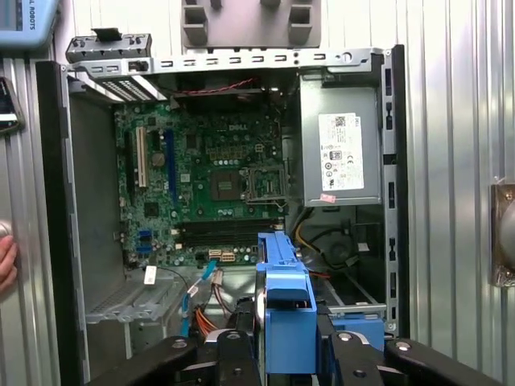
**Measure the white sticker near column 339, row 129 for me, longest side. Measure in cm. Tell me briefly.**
End to end, the white sticker near column 339, row 129 spans about 7.6cm.

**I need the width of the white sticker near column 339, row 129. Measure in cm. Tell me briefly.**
The span of the white sticker near column 339, row 129 from edge to edge is 4.3cm.

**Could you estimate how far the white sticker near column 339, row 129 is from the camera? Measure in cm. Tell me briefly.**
From the viewpoint of this photo, the white sticker near column 339, row 129 is 32.3cm away.

